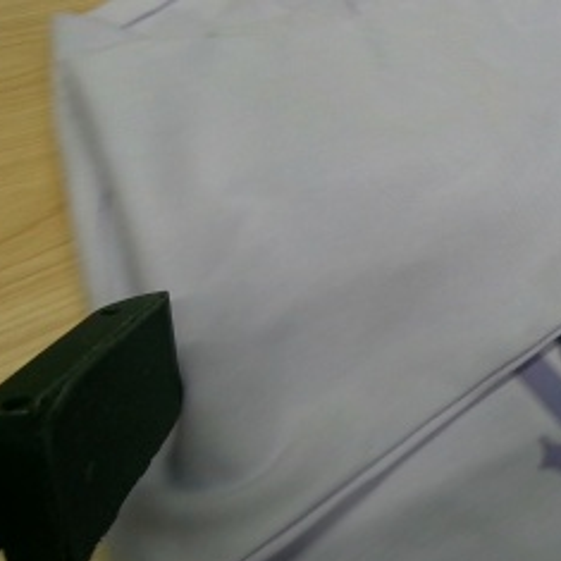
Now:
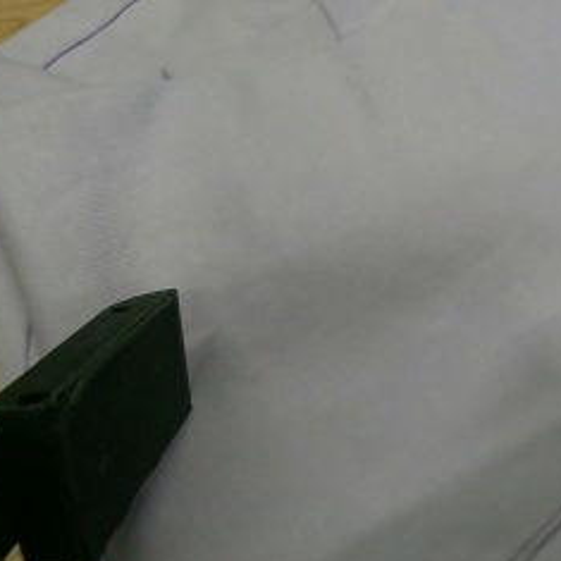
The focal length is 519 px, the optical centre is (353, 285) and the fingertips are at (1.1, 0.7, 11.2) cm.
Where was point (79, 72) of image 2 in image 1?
[151, 32]
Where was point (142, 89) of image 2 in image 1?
[199, 44]
